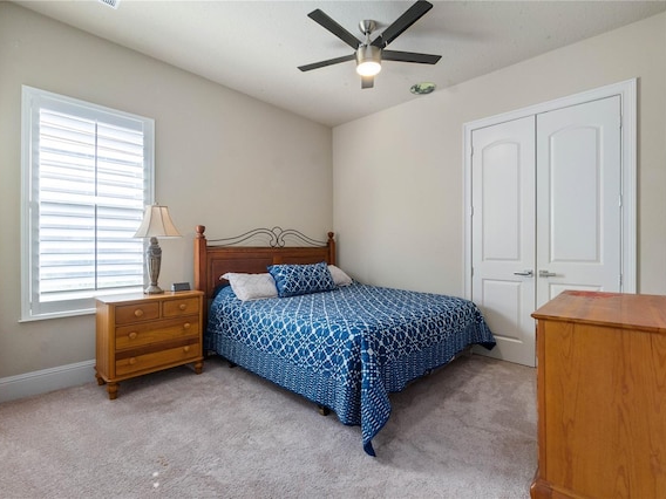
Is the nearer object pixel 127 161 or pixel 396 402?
pixel 396 402

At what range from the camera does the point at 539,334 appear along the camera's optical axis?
127 cm

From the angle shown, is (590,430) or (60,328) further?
(60,328)

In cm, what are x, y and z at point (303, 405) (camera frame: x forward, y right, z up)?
(240, -21, -110)

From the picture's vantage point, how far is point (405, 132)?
3.98 metres

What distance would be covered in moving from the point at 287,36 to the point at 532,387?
3.42 meters

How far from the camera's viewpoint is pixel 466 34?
270 centimetres

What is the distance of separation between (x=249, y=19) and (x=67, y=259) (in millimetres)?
2303

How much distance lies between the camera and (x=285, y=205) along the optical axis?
14.1ft

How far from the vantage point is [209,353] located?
3370 millimetres

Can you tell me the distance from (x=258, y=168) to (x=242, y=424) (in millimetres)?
2784

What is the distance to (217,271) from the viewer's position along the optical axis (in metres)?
3.54

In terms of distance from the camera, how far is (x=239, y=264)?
146 inches

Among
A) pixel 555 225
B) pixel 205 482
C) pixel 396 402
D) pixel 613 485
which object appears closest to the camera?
pixel 613 485

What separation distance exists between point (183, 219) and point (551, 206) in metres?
3.43

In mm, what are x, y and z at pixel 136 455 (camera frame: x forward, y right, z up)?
(1847, -1050, -1103)

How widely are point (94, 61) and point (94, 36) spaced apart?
8.0 inches

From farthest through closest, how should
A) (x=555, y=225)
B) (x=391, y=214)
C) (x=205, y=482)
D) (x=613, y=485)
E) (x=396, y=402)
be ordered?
(x=391, y=214) → (x=555, y=225) → (x=396, y=402) → (x=205, y=482) → (x=613, y=485)

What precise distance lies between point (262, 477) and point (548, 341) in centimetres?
144

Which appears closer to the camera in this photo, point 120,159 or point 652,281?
point 652,281

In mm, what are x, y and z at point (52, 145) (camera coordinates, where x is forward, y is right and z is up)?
(2621, -2119, 785)

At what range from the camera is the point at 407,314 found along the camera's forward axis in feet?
8.24

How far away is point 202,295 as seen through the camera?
3009mm
